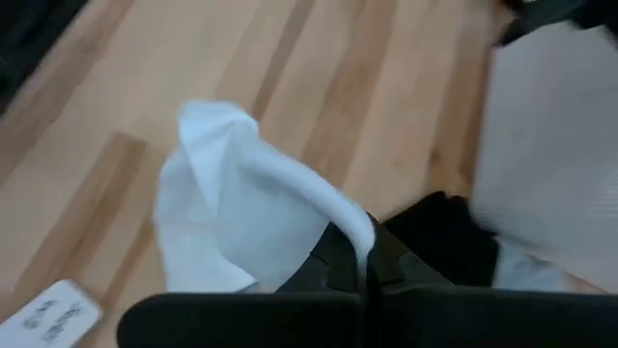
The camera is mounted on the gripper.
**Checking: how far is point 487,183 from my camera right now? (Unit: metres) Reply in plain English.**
In this image, the depth of point 487,183 is roughly 0.33 m.

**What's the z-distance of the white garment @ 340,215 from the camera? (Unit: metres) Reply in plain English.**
Measured from the camera, the white garment @ 340,215 is 0.10 m away.

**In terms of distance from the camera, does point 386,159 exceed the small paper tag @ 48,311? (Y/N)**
Y

